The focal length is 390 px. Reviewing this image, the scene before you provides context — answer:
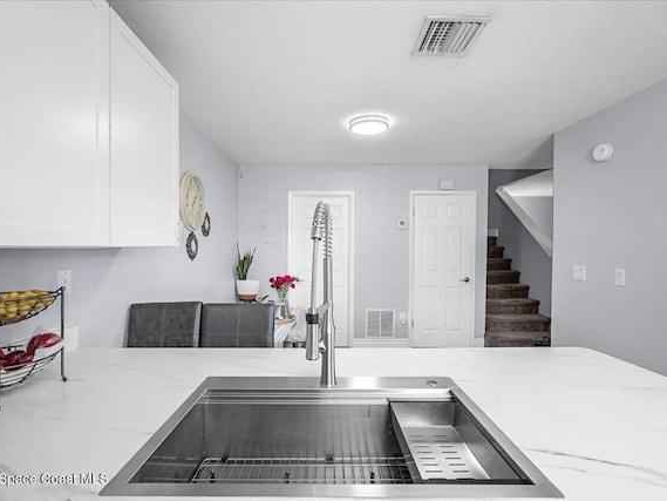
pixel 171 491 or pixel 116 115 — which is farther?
pixel 116 115

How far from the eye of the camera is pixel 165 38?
1821mm

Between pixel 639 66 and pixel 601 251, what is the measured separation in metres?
1.32

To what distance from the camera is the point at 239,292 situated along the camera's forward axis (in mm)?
4216

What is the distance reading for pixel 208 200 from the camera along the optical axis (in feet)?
11.6

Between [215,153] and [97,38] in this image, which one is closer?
[97,38]

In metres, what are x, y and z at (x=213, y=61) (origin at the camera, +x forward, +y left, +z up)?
(2.06, 0.64, 1.00)

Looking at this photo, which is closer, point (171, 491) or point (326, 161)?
point (171, 491)

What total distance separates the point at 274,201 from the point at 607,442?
4338 mm

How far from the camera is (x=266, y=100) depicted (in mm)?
2615

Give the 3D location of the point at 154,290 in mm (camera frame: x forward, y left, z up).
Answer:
(2437, 1133, -251)

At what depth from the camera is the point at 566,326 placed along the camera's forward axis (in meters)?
3.30

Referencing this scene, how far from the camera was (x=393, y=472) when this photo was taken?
1004 millimetres

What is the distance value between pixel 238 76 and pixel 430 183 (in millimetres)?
3123

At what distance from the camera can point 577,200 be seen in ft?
10.5

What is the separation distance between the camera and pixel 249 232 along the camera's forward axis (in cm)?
481

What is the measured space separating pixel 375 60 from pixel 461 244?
3272 mm

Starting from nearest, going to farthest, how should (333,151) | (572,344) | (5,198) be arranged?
(5,198)
(572,344)
(333,151)

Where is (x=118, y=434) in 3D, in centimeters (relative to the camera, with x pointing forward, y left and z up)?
(81, 45, -39)

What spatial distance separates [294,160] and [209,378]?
3.64 metres

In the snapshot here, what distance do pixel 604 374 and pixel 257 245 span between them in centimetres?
402

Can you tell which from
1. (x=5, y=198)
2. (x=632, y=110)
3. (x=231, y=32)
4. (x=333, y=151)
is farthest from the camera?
(x=333, y=151)

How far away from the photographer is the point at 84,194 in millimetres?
1119
